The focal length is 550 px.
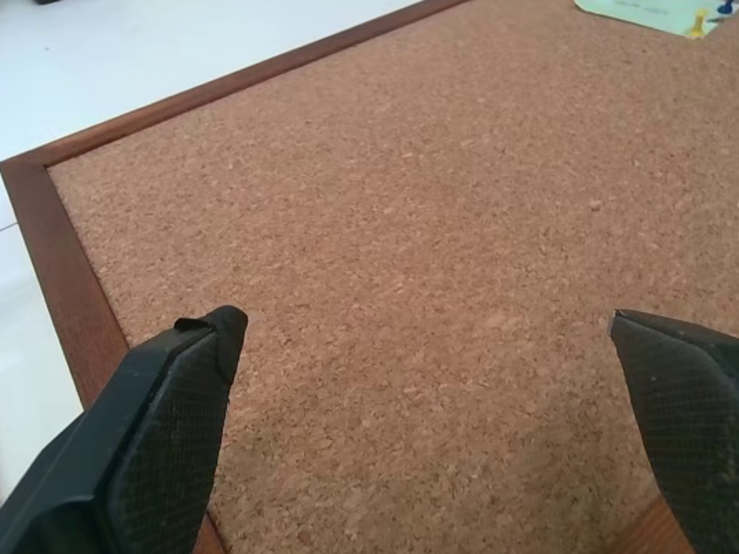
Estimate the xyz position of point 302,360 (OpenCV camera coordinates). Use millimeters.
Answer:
(-19, 24, 157)

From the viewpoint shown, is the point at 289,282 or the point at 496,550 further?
the point at 289,282

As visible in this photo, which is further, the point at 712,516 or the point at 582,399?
the point at 582,399

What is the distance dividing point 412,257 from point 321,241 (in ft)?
0.111

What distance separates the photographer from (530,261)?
0.174 m

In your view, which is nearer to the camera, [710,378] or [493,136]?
[710,378]

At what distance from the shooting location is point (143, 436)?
65 mm

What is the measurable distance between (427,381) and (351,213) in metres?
0.078

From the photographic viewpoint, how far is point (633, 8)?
29.8cm

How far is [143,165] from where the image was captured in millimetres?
245

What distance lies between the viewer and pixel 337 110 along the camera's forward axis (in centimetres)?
25.7

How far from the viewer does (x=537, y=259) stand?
17.5 centimetres

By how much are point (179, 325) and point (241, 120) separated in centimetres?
18.7

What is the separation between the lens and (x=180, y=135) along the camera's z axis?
260mm

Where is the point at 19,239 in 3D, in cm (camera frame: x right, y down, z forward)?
(-14.6, -1.5, 22.8)

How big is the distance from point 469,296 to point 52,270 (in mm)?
148

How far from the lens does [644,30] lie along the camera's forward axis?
0.918 feet

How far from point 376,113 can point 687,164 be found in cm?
13.1

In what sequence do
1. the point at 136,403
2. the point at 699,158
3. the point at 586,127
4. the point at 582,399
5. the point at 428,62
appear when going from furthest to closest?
the point at 428,62
the point at 586,127
the point at 699,158
the point at 582,399
the point at 136,403

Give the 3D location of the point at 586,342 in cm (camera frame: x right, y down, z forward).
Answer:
(6.1, 1.9, 15.0)

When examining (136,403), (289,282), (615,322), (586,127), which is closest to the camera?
(136,403)

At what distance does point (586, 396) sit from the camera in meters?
0.138

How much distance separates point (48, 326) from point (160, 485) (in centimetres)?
14.8
